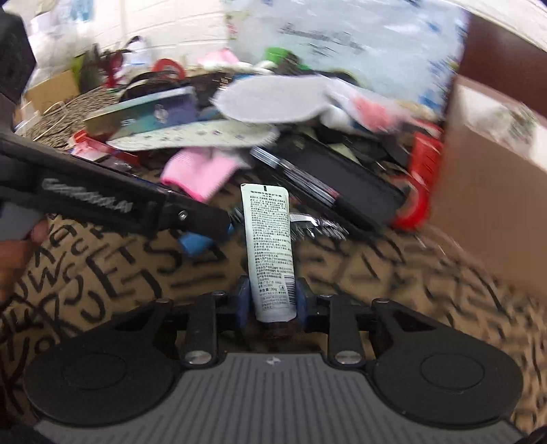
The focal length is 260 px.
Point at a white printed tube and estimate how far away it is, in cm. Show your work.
Location: (265, 202)
Endpoints: (247, 254), (291, 250)
Span in pixels = √((291 − 247)² + (254 − 250)²) = 44 px
Physical span ≈ 2.4 cm
Distance from the camera = focal length × physical span / span in pixels = 260 × 2.4 / 44 = 14.2 cm
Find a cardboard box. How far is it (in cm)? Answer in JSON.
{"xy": [489, 199], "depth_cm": 13.7}
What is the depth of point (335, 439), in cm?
3.2
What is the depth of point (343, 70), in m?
0.356
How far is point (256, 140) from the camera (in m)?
0.236
